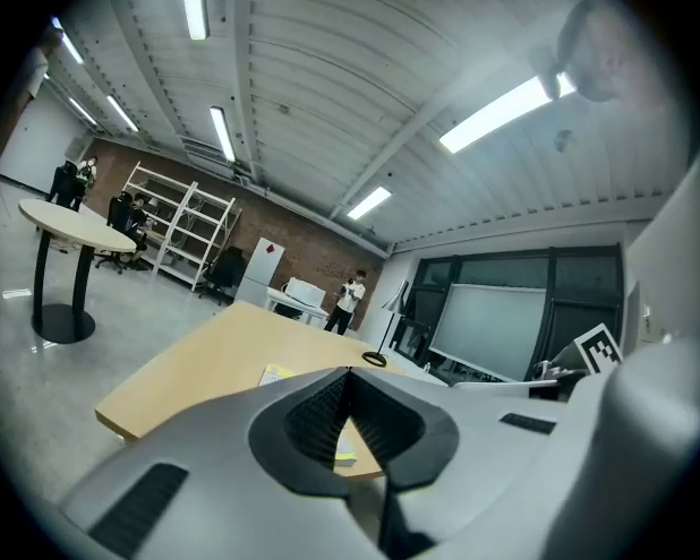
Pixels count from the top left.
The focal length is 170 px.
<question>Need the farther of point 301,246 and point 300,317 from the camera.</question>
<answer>Point 301,246</answer>
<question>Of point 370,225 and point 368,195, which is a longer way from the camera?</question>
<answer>Point 370,225</answer>
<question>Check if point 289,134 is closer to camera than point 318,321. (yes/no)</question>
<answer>Yes</answer>
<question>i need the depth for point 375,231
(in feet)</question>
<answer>13.7 feet</answer>
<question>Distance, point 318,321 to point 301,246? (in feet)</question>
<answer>6.1 feet</answer>
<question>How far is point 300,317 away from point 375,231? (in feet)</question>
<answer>8.9 feet</answer>
